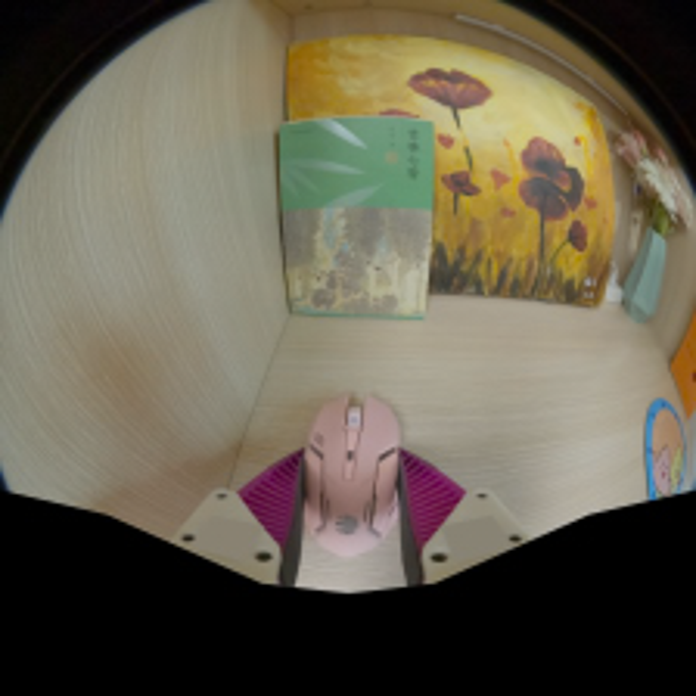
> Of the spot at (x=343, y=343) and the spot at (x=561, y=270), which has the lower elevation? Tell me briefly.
The spot at (x=343, y=343) is lower.
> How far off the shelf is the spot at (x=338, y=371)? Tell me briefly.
It's 0.000 m up.
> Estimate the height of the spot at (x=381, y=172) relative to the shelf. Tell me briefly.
Its height is 0.164 m.
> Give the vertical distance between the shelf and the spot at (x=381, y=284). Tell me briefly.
It's 0.042 m up.
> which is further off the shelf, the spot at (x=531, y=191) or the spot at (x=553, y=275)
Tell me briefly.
The spot at (x=531, y=191) is higher.
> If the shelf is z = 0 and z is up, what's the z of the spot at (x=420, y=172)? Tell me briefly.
Its height is 0.165 m.
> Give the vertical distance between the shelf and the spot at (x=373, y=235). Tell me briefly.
It's 0.097 m up.
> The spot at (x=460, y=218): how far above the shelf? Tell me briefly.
It's 0.106 m up.
